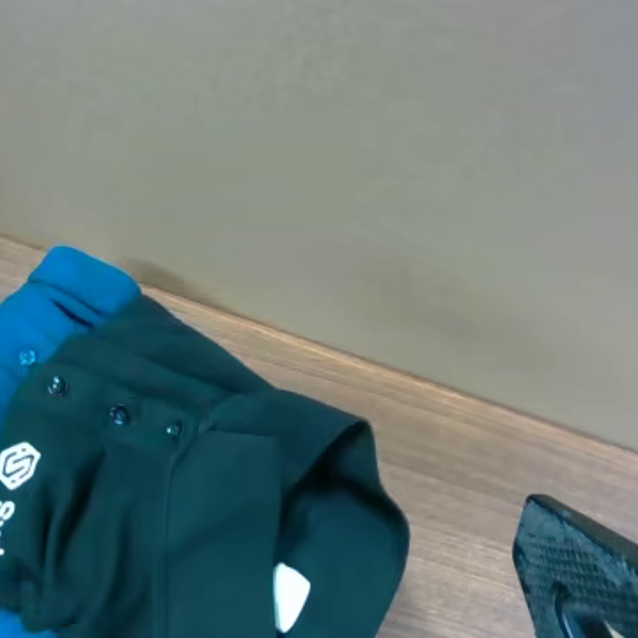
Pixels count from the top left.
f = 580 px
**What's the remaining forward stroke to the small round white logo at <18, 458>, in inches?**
Around 6.4 in forward.

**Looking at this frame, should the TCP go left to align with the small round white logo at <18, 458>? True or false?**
true

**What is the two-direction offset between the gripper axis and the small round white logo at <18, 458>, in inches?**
Move the gripper 4.5 in left and 4.8 in down.

